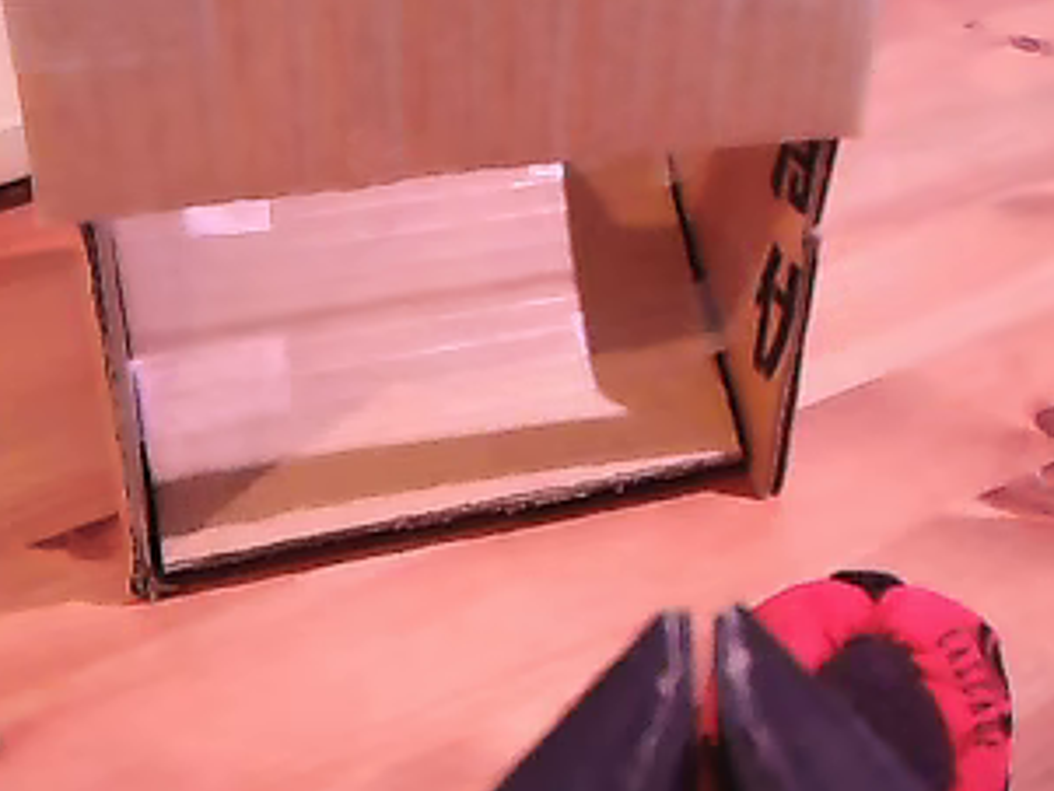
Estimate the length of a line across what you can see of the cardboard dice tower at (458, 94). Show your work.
Actual size ≈ 14.5 cm
Edges: (21, 104), (861, 86)
Apparent size = √((861 - 21)² + (104 - 86)²) = 840 px
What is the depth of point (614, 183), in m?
0.39
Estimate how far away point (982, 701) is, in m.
0.29
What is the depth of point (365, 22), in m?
0.25
